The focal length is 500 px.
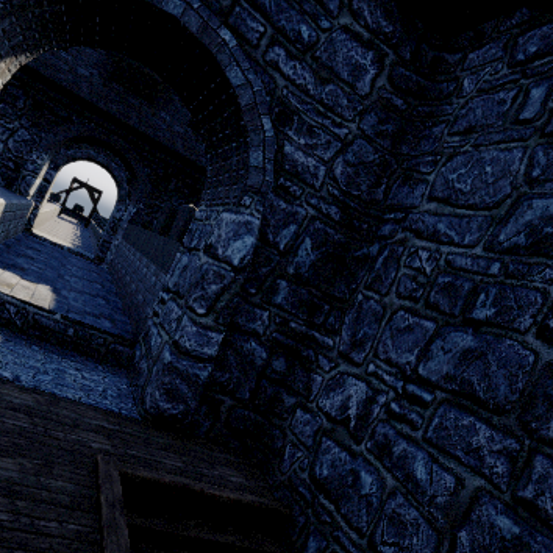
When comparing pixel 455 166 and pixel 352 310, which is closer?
pixel 455 166

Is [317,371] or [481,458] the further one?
[317,371]

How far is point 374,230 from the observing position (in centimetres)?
632

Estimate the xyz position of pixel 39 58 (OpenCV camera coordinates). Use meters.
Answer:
(-6.53, -5.88, 15.44)

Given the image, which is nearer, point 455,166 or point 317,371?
point 455,166

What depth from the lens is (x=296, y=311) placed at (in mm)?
6469

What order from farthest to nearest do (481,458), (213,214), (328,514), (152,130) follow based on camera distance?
(152,130) → (213,214) → (328,514) → (481,458)

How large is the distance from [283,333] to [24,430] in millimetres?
3168

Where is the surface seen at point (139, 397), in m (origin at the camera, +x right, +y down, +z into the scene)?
(-1.72, 1.57, 6.28)

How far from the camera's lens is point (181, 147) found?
17000 mm

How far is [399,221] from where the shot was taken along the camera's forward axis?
5939mm

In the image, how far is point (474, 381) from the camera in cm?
388

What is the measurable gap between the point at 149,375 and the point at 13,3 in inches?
156

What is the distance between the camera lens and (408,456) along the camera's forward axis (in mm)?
4106

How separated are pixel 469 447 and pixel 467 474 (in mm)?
204

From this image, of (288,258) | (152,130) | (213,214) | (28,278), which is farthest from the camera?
(152,130)

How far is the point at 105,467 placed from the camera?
418 centimetres

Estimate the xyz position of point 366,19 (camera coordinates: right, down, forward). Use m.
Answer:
(1.08, -2.95, 6.36)

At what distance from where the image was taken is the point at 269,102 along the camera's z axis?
6071 millimetres

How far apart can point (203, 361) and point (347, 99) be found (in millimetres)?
3603

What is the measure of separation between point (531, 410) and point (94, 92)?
15.7 metres

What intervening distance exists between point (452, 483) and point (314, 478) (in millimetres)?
1870

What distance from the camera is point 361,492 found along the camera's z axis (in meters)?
4.39
